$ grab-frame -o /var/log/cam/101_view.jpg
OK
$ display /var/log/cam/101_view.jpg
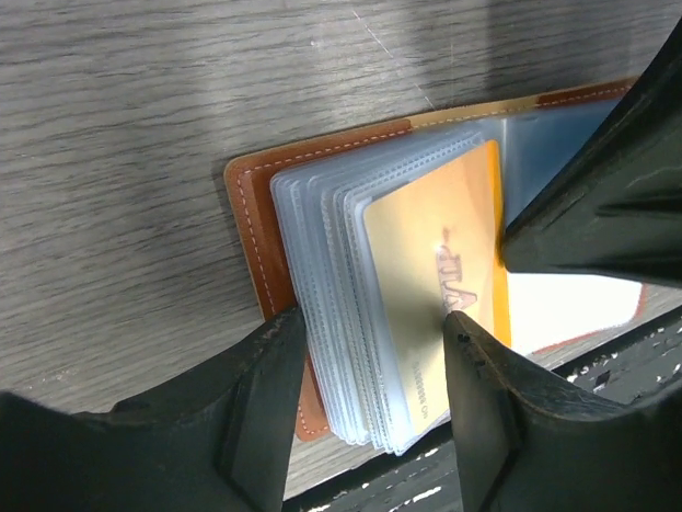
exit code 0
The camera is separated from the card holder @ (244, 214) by fourteen centimetres.
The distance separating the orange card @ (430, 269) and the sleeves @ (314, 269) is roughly three centimetres.
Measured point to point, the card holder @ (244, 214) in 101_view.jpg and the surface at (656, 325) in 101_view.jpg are twenty-three centimetres apart.
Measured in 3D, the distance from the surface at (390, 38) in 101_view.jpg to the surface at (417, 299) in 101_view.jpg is eight centimetres.
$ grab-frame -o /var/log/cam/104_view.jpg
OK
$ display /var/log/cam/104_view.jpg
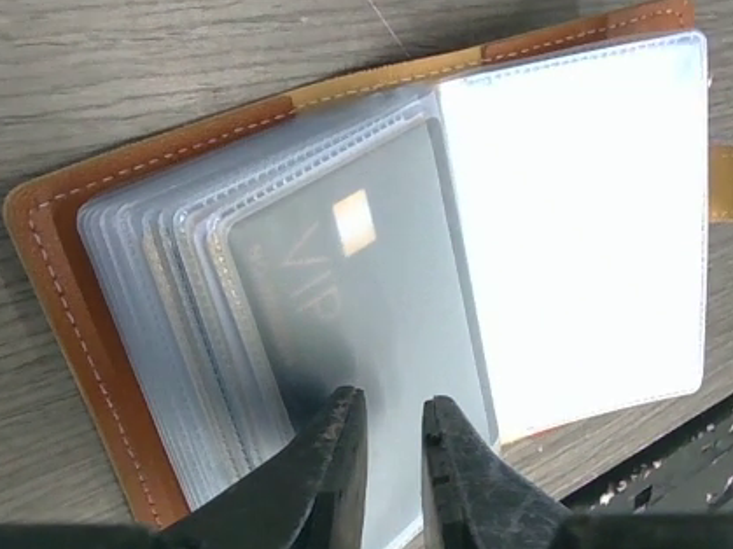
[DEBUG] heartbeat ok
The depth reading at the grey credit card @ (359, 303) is fifteen centimetres.
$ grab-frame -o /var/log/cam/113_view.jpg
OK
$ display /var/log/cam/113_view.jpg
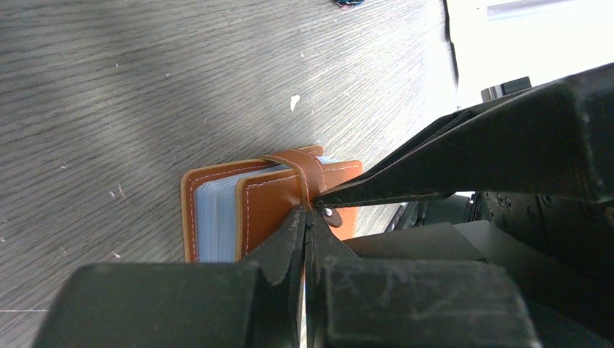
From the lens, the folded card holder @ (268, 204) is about thirteen centimetres away.
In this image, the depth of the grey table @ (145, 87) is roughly eleven centimetres.
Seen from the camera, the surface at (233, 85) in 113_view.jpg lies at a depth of fourteen centimetres.
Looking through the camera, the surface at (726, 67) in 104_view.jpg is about twenty-four centimetres away.
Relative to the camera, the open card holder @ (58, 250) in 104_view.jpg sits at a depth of thirteen centimetres.
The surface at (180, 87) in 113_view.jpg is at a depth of twelve centimetres.
